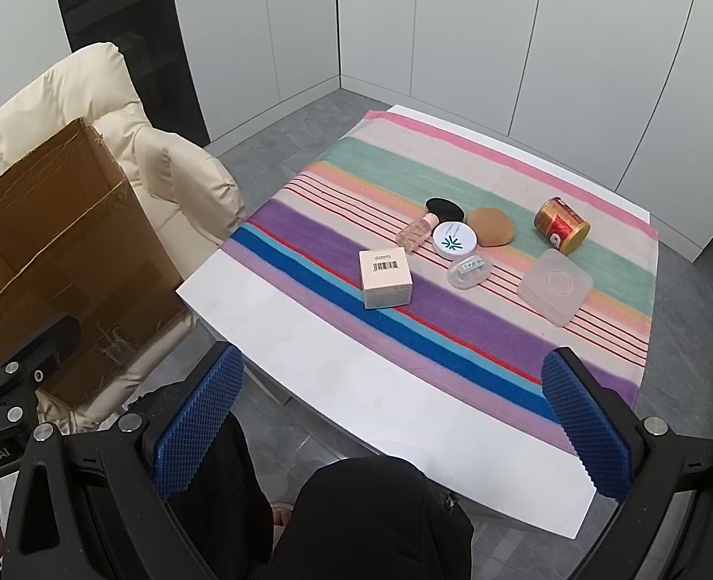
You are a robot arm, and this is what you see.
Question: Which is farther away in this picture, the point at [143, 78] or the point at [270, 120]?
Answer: The point at [270, 120].

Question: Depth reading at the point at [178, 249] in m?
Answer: 0.537 metres.

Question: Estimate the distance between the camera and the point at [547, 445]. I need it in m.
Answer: 0.309 metres.

